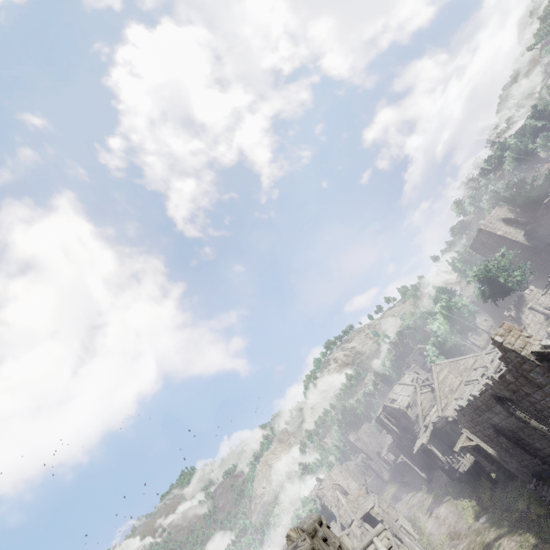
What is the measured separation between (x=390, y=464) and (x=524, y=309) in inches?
1988

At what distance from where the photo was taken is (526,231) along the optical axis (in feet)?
111

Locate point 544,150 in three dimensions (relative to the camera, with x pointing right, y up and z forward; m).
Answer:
(72.44, 33.39, 73.94)

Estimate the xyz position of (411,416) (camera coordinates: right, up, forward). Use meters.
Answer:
(21.10, -21.90, 42.59)

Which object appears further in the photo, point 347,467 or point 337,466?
point 347,467

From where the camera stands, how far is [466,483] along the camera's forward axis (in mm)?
27734

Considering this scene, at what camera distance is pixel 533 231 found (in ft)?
109

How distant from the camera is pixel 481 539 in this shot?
18469 millimetres

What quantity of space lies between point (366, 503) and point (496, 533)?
2093 cm

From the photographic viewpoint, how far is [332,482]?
1914 inches

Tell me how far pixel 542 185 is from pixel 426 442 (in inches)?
1479

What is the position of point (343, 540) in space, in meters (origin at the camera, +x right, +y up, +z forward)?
(4.67, -18.20, 18.81)

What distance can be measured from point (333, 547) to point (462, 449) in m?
27.0

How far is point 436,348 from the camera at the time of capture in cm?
4209

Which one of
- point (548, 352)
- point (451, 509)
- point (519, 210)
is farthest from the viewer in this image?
point (519, 210)

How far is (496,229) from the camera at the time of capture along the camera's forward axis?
1410 inches

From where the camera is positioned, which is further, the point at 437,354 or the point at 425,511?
the point at 437,354

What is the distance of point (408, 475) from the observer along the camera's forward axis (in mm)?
55188

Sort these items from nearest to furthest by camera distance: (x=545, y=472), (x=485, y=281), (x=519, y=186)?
(x=545, y=472), (x=485, y=281), (x=519, y=186)

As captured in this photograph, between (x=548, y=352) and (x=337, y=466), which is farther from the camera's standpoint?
(x=337, y=466)

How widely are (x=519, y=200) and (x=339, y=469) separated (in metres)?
51.6

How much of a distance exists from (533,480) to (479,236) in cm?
3084

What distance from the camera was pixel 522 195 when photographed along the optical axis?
35562 mm
